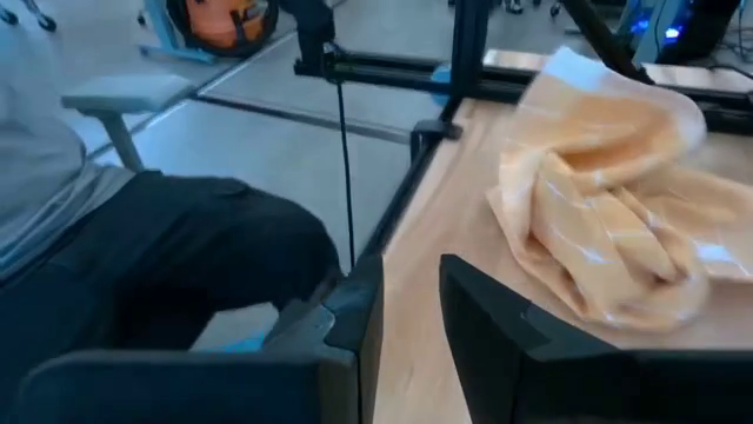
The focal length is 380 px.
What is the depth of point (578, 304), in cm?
27.1
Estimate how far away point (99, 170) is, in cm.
46.8
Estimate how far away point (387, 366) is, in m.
0.27
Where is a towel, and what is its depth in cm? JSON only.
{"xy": [628, 225], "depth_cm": 24.4}
